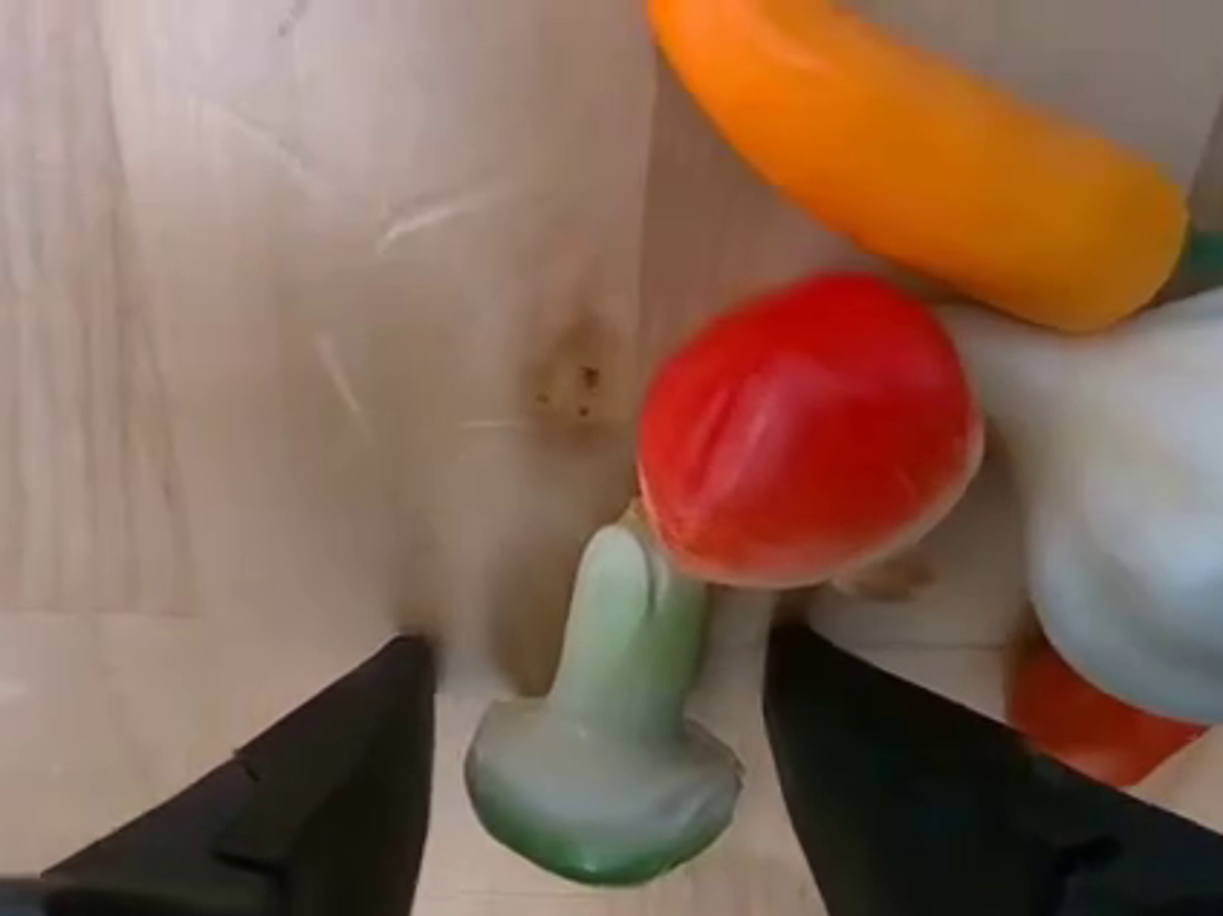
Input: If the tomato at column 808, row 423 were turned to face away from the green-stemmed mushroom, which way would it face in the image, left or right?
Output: right
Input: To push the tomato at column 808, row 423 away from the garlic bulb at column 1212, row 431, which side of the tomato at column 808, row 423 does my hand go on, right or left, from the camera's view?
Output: right
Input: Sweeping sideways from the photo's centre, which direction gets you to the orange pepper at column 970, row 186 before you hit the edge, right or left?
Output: right
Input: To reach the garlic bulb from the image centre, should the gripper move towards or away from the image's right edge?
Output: towards
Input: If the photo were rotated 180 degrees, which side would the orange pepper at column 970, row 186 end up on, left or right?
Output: left
